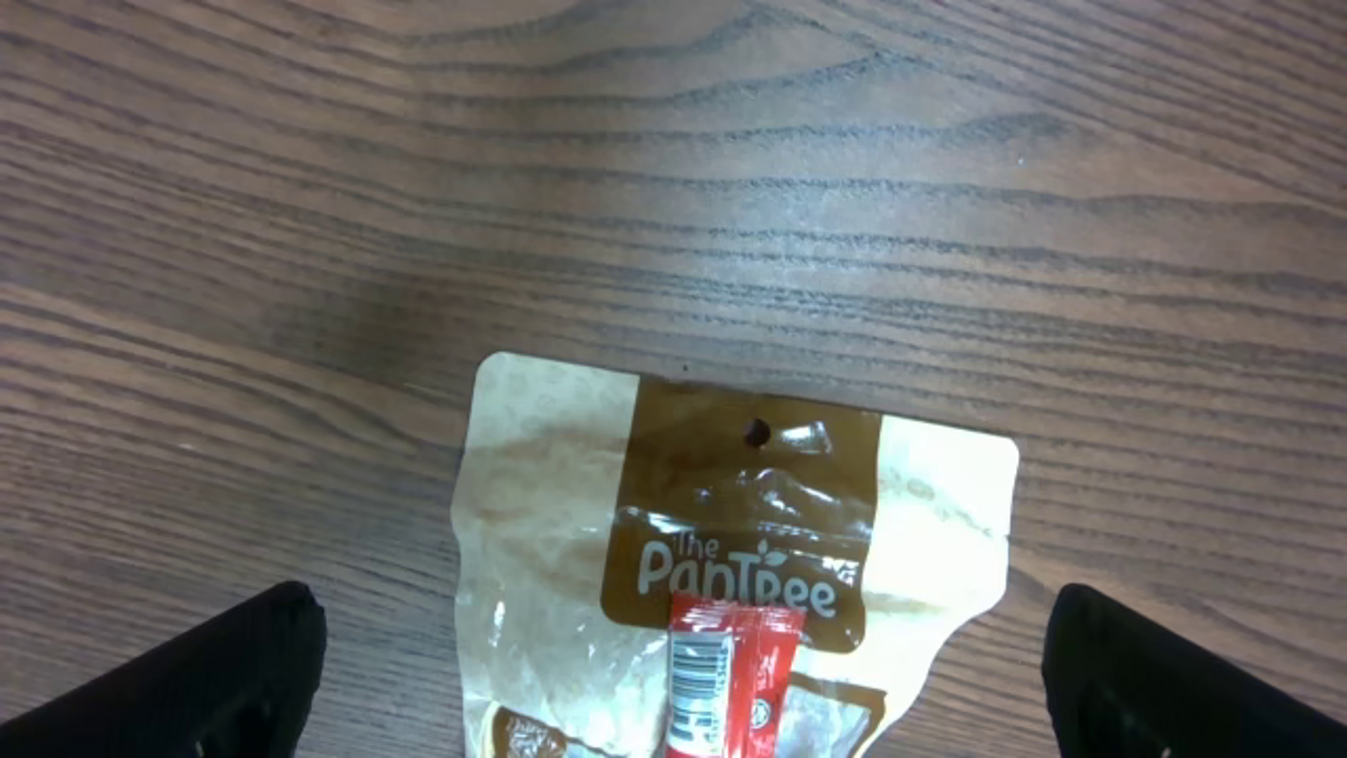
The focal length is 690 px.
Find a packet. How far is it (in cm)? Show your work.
Location: (653, 487)
Edge pixels: (459, 550), (954, 627)
Span in the image = √((954 − 459)² + (627 − 550)²) = 501 px
Actual span ≈ 14.1 cm
Depth = focal length × actual span ÷ span in the image = 690 × 14.1 ÷ 501 = 19.4 cm
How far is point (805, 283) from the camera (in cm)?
18.9
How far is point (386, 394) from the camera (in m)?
0.188
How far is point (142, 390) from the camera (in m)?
0.184
